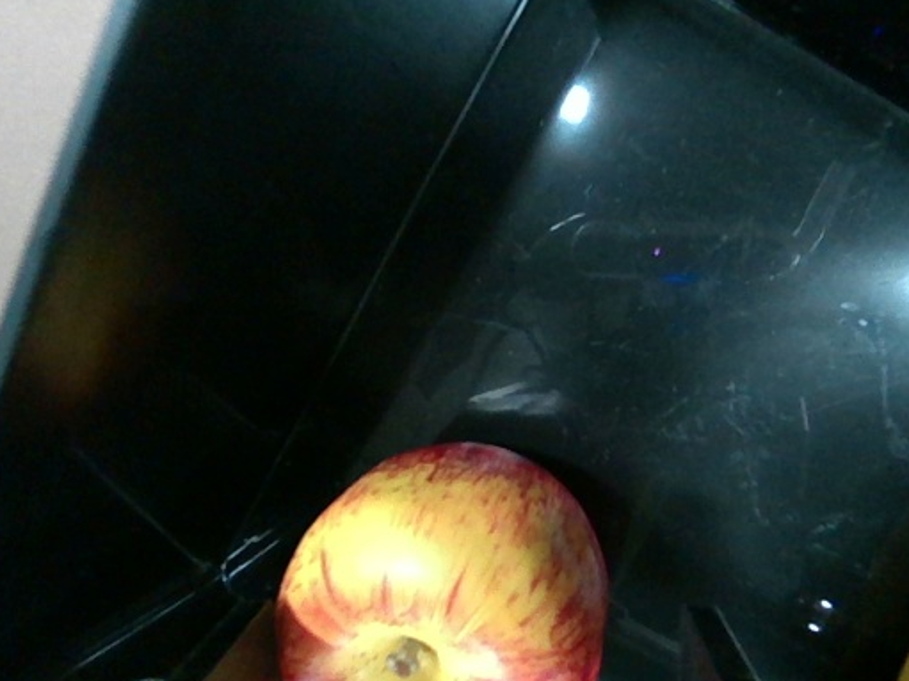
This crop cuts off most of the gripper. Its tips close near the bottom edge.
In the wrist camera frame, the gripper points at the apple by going up.
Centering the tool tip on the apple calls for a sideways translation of 0.5 centimetres left.
